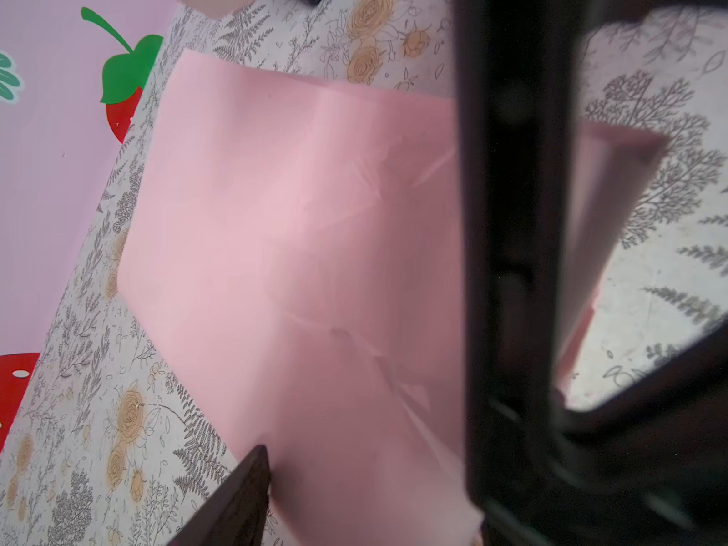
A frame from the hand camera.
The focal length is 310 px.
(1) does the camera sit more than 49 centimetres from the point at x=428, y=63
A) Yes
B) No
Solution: B)
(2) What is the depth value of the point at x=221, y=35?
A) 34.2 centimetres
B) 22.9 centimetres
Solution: A)
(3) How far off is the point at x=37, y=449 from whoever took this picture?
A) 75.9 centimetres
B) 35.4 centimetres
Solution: B)
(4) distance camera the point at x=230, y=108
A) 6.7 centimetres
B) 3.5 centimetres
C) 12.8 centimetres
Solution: C)
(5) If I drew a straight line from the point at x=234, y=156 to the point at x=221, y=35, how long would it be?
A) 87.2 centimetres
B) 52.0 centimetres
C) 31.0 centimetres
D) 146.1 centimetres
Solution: C)
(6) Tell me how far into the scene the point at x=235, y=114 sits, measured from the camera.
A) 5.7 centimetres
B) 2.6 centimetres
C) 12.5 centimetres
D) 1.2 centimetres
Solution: C)
